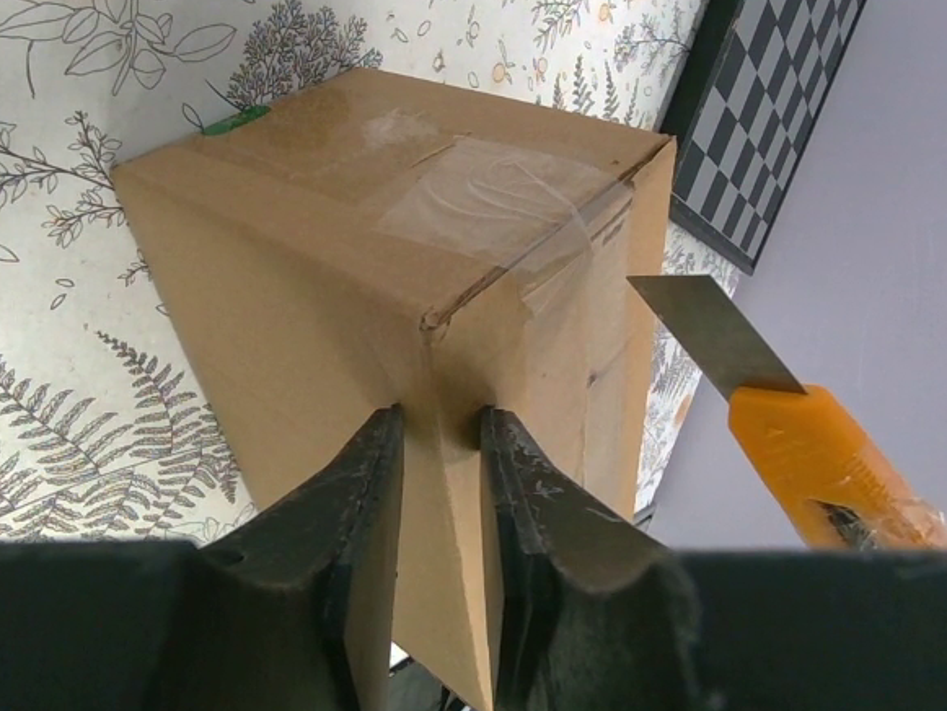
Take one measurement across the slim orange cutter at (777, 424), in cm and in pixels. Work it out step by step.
Actual span ≈ 2.0 cm
Opposite edges: (747, 453), (820, 386)
Apparent span = √((820 - 747)² + (453 - 386)²) = 99 px
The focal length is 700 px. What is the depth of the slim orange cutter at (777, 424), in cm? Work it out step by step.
Distance = focal length · actual span / apparent span = 700 · 2.0 / 99 = 14.1 cm
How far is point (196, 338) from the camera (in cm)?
21.3
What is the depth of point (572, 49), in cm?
34.2
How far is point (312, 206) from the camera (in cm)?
16.1
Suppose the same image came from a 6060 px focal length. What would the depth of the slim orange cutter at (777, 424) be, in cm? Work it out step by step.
Distance = focal length · actual span / apparent span = 6060 · 2.0 / 99 = 122.4 cm
